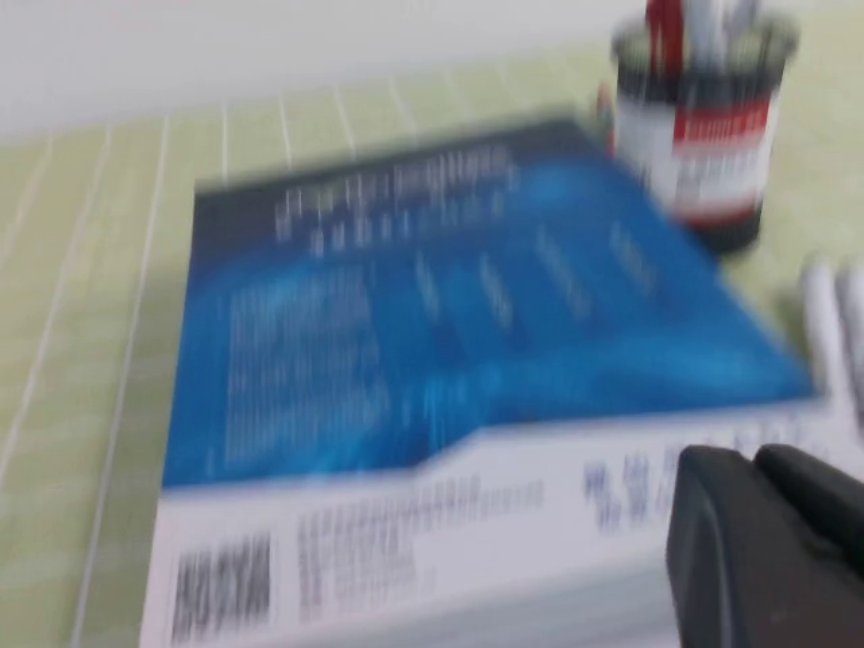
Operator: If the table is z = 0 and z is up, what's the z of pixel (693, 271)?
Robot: About 63 mm.
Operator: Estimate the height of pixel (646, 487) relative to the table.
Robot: About 59 mm.
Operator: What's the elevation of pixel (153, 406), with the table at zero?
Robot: About 0 mm.
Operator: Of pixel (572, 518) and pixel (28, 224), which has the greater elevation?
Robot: Pixel (572, 518).
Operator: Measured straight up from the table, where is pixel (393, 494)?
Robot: About 59 mm.
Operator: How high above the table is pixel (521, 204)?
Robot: About 64 mm.
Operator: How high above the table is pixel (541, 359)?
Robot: About 61 mm.
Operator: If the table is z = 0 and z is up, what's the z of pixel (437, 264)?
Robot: About 62 mm.
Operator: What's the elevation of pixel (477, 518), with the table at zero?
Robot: About 58 mm.
